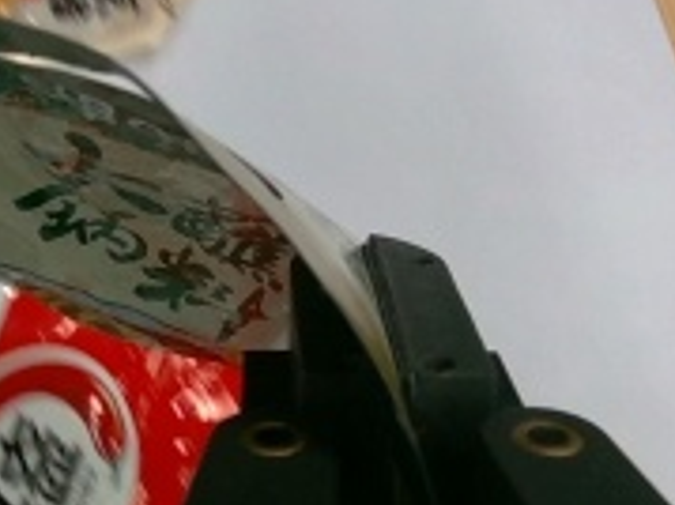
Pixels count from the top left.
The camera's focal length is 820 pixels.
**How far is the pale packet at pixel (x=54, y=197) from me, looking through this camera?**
12.1 cm

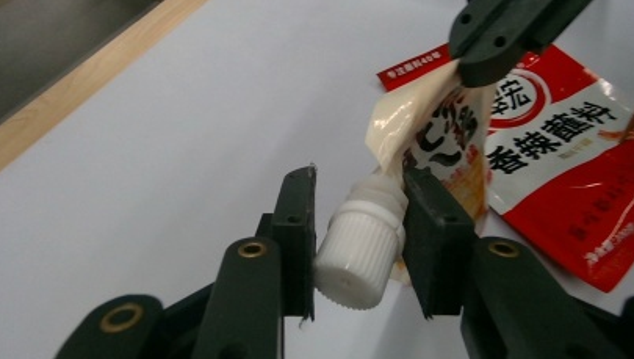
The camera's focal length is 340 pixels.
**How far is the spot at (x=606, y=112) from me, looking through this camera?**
25.6 cm

